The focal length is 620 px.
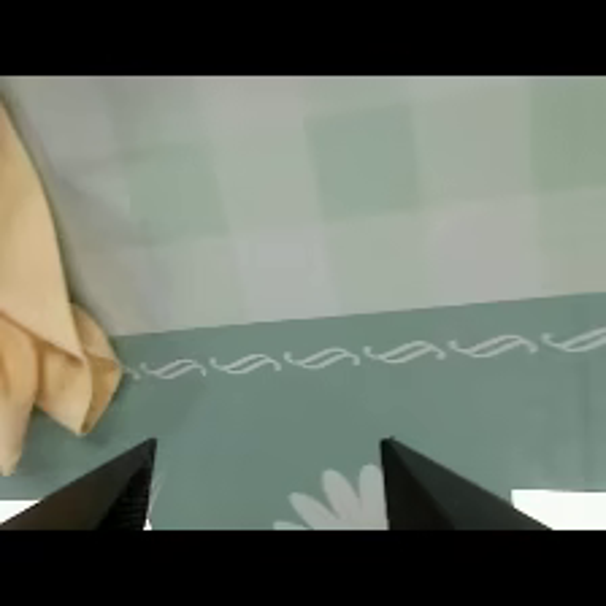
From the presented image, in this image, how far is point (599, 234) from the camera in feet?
0.797

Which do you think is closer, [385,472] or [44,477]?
[385,472]

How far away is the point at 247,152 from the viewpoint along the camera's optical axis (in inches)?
10.32

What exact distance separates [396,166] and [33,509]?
18.7cm

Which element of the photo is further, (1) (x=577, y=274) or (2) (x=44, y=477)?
(2) (x=44, y=477)

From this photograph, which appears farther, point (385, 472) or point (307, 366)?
point (307, 366)

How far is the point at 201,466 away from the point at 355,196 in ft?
0.516

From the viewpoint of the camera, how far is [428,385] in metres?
0.281

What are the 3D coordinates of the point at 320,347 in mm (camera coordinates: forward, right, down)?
(286, 26, 5)

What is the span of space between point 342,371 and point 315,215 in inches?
2.89

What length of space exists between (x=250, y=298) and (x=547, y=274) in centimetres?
12.6

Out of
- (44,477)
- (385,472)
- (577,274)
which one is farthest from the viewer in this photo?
(44,477)

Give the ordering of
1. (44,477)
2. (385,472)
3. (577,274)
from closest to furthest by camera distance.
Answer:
(385,472), (577,274), (44,477)

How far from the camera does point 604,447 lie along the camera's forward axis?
0.273m

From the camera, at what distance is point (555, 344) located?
26.2 cm

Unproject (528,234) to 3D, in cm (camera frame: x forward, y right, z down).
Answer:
(24.9, 10.6, -4.1)

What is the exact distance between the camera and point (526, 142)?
237 mm

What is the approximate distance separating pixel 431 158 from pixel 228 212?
0.288 feet

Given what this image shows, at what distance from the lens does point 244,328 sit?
292mm

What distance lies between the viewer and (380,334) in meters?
0.277

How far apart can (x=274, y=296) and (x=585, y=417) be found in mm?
145

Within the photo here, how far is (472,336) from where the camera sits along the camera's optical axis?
269 millimetres

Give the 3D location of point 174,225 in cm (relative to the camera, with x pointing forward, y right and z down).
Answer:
(28.1, -4.0, -5.0)
